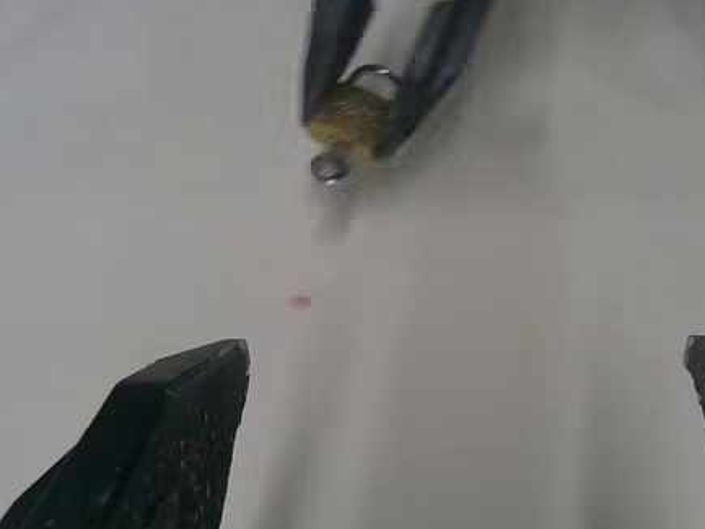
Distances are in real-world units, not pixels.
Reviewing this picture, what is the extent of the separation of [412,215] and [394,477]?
0.093 meters

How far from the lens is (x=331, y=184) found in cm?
24.1

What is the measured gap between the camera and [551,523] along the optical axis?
15.4 cm

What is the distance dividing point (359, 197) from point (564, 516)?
0.426ft

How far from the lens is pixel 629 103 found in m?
0.244

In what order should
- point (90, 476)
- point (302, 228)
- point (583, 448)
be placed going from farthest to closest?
point (302, 228) → point (583, 448) → point (90, 476)

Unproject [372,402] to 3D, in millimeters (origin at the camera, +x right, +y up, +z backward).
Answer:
(6, -41, -187)

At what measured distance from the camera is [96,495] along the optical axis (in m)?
0.062

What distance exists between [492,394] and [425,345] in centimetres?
2.6

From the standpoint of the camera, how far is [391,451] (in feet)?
0.577

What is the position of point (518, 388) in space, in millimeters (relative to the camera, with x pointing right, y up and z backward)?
(48, -36, -179)

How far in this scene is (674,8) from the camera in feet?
0.919

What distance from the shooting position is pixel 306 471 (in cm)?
17.8

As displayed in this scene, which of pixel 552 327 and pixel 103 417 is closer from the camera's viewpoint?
pixel 103 417

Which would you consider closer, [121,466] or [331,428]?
[121,466]

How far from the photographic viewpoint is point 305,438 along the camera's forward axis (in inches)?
7.25

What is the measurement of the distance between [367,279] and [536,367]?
63 mm

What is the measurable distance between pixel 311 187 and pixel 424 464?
4.54 inches

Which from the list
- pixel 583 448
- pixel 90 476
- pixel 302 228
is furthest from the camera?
pixel 302 228

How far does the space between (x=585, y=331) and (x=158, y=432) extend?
14.7cm

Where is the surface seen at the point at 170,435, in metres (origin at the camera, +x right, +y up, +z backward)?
(-0.020, -0.019, -0.072)

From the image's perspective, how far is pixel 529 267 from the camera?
20.3cm

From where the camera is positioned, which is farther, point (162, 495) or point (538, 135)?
point (538, 135)
